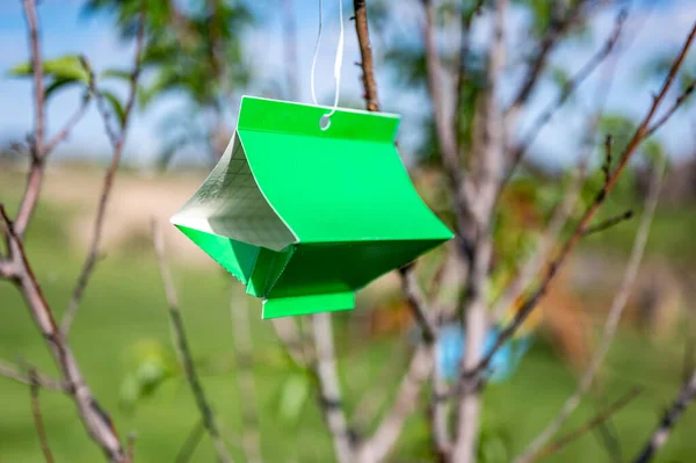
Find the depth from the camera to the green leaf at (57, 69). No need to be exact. Around 74 centimetres.
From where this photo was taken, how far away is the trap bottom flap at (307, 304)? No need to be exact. It's 64 centimetres away.
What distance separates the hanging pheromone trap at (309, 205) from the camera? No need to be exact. I'd estimate 60 centimetres.
